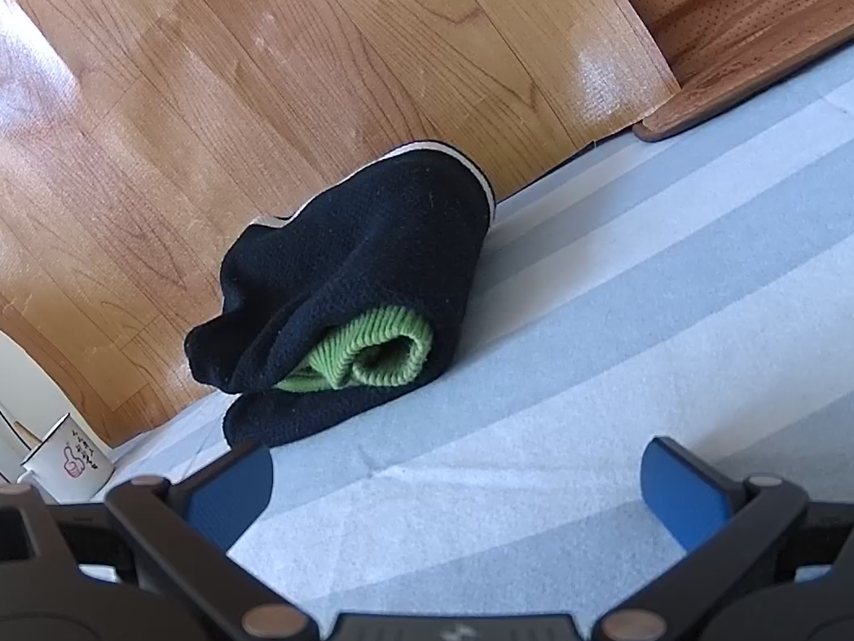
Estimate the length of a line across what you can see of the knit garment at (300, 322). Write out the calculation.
Real span: about 18.4 cm
Endpoints: (194, 378), (487, 227)
Apparent span = sqrt((487 - 194)^2 + (378 - 227)^2) = 330 px
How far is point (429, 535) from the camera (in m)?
0.19
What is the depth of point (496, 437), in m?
0.21
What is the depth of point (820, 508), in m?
0.08
